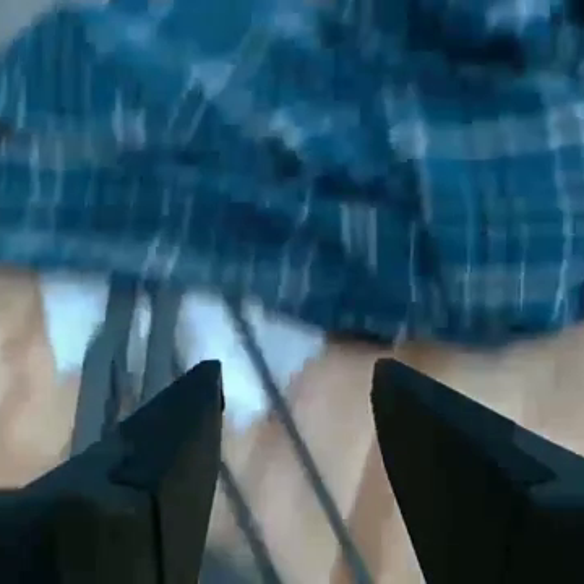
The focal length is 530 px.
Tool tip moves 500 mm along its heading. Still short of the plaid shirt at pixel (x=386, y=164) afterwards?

nope

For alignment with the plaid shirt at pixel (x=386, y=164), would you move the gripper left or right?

right

